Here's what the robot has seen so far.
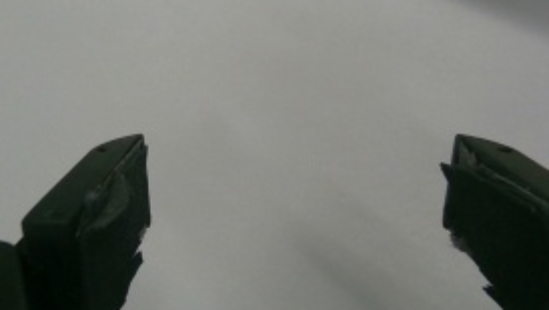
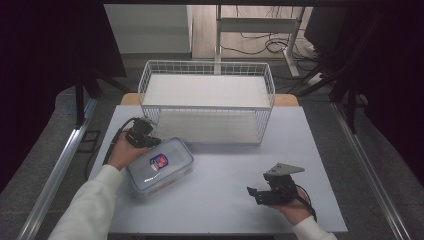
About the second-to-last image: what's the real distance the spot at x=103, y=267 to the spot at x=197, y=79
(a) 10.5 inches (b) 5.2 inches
b
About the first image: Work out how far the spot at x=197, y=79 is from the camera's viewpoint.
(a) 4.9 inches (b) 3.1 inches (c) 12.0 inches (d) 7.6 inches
d
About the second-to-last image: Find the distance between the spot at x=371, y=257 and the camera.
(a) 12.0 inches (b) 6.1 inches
b
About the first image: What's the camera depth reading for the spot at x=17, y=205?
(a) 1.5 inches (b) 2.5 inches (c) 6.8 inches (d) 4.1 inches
c
